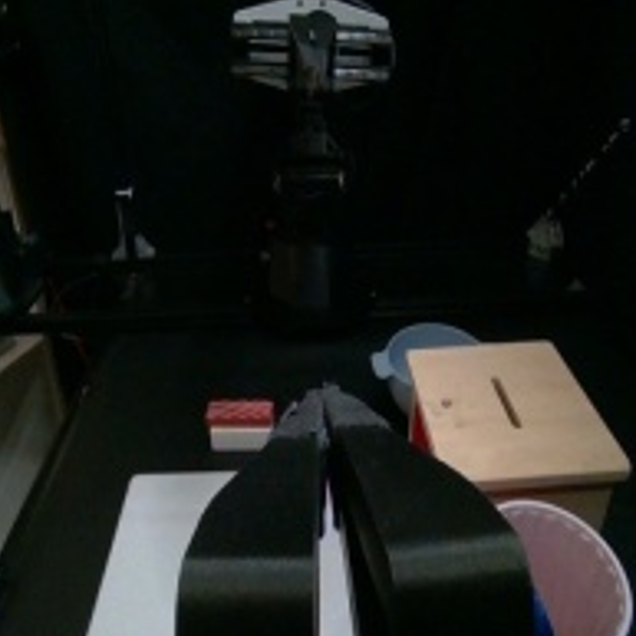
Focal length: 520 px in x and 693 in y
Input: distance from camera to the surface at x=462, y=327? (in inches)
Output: The range from the camera to the surface at x=462, y=327 is 30.9 in.
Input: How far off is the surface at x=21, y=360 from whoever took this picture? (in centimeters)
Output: From where the picture was taken, the surface at x=21, y=360 is about 115.3 cm away.
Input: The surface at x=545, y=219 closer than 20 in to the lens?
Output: no
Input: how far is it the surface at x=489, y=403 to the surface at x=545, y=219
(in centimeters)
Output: From the surface at x=489, y=403 to the surface at x=545, y=219 it is 59.2 cm.
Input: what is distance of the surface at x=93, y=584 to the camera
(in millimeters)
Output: The surface at x=93, y=584 lies at roughly 450 mm from the camera.
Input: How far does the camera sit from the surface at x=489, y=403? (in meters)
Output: Measured from the camera, the surface at x=489, y=403 is 0.467 m away.
